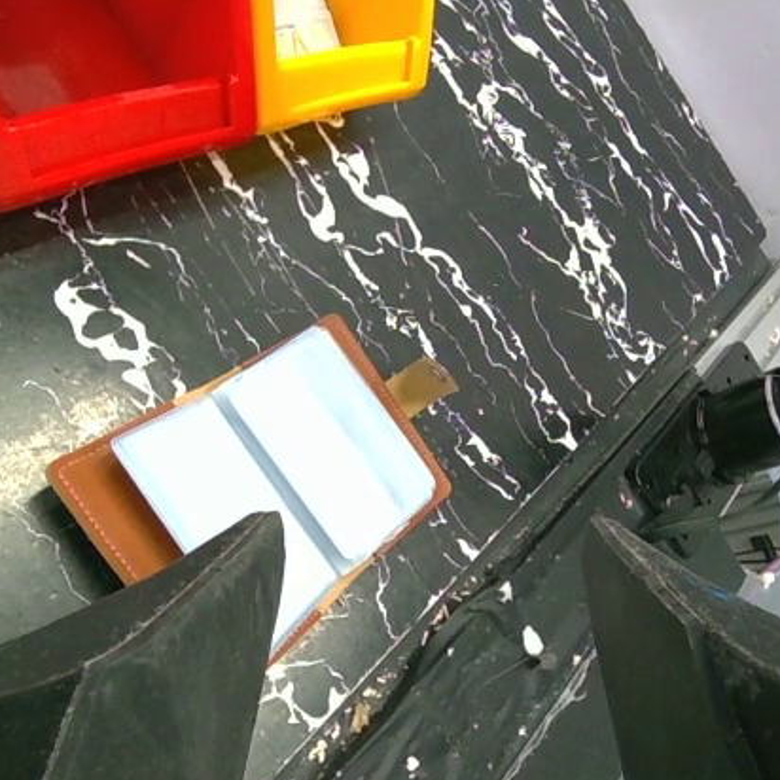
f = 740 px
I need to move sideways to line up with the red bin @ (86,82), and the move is 15.1cm left.
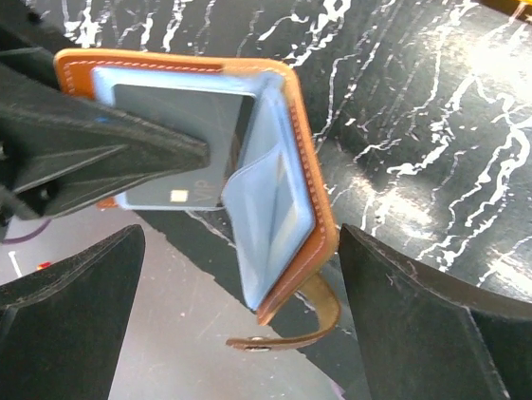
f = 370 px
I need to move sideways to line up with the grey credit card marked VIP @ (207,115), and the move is 1.4cm left.
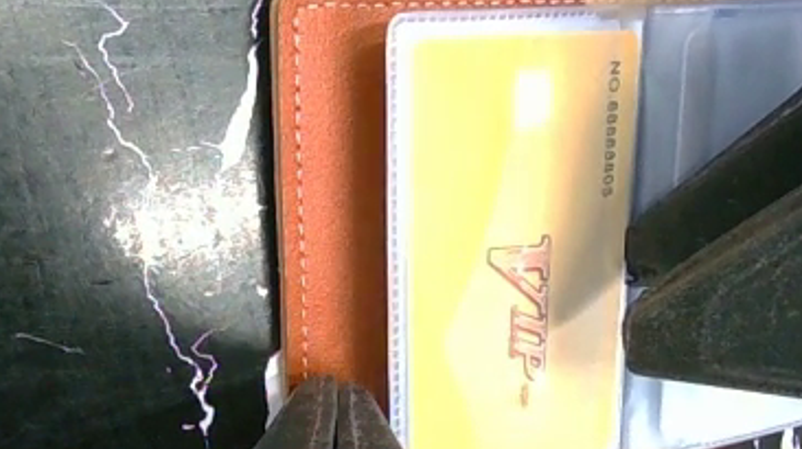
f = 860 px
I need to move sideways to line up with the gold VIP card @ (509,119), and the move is 2.9cm right.
